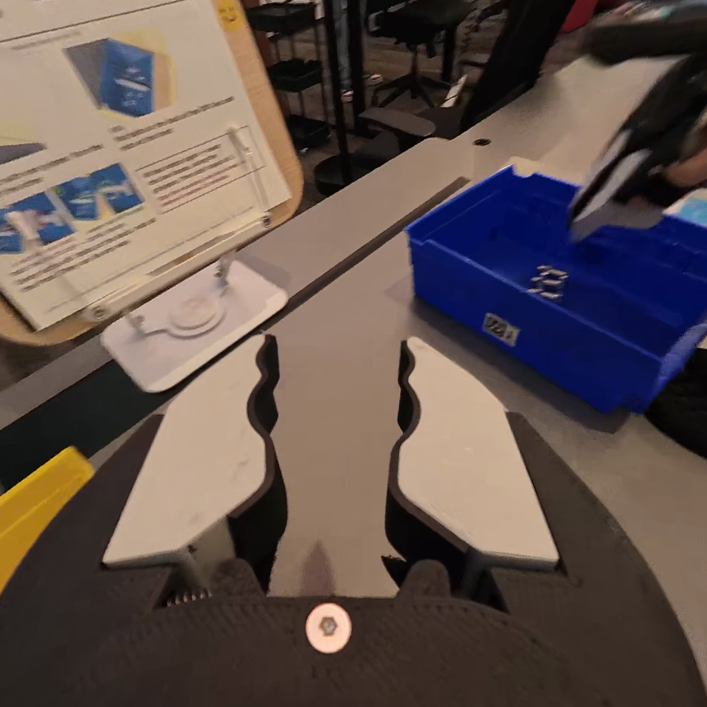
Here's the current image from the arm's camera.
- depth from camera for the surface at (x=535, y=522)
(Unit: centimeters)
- 6.7 cm
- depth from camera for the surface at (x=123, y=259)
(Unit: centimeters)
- 34.4 cm
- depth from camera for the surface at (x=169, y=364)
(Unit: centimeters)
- 46.8 cm
